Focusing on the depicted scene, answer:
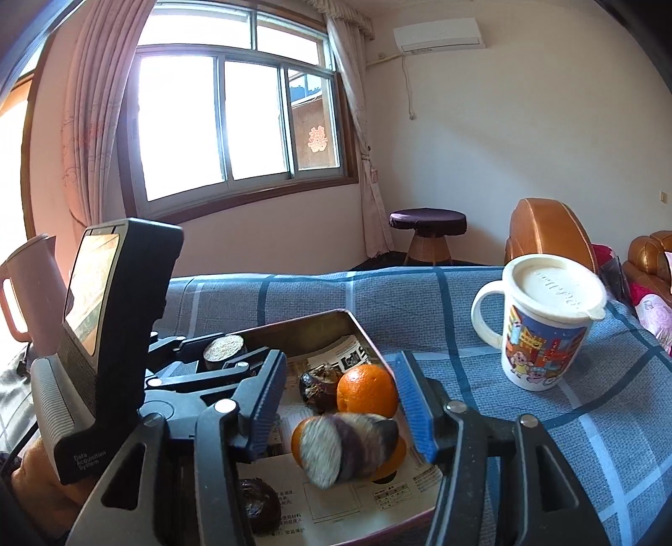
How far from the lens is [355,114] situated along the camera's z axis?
72.09 inches

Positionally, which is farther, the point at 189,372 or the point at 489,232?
the point at 489,232

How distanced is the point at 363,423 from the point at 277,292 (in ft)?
0.695

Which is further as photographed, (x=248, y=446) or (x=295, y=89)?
(x=295, y=89)

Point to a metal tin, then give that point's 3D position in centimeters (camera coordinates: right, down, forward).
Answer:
[361, 332], at (2.0, 3.6, 21.6)

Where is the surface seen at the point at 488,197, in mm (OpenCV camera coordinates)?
(1281, -790, 1843)

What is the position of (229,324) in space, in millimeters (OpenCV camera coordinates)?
(-134, 44, 296)

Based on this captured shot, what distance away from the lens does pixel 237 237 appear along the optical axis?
1.355m

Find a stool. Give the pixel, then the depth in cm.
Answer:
[427, 229], 176.2 cm

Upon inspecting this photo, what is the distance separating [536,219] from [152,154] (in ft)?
5.992

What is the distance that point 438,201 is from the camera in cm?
211.7

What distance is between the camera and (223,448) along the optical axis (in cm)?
5.4

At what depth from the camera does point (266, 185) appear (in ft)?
4.913

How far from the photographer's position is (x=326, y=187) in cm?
186.6

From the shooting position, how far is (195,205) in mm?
1117

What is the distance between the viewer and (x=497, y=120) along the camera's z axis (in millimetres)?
1488

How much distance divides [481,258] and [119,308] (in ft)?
8.108

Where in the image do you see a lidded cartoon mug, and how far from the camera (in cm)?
[546,324], 13.6 cm

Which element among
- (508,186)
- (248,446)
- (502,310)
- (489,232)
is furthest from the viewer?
(489,232)

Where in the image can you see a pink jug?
[30, 294]

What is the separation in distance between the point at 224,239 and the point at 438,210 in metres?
1.663
